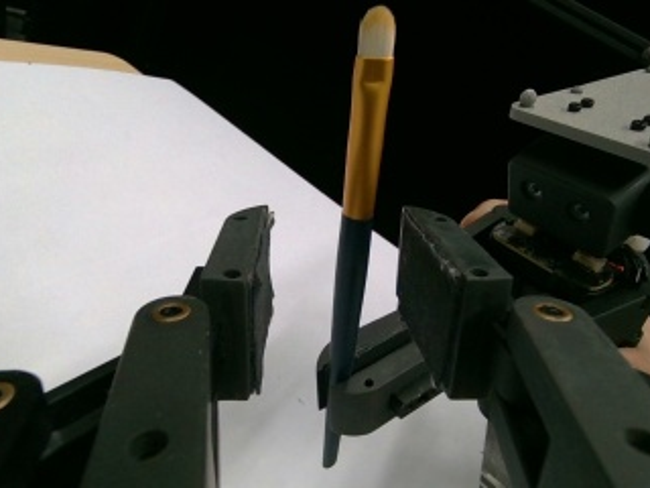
(1) If I'm looking through this camera, how far away is the slim brush near (364, 153)?
Solution: Approximately 3.7 inches.
(2) Camera distance of the surface at (573, 245)?
Solution: Approximately 6.4 inches.
(3) between the surface at (594, 259) and the surface at (131, 88) which is further from camera
Solution: The surface at (131, 88).
(4) Which sits further from the lens, the surface at (11, 308) or the surface at (354, 155)?
Solution: The surface at (11, 308).
(5) From where this photo was taken, how far away is the surface at (311, 358)?
Solution: Approximately 11.5 inches.
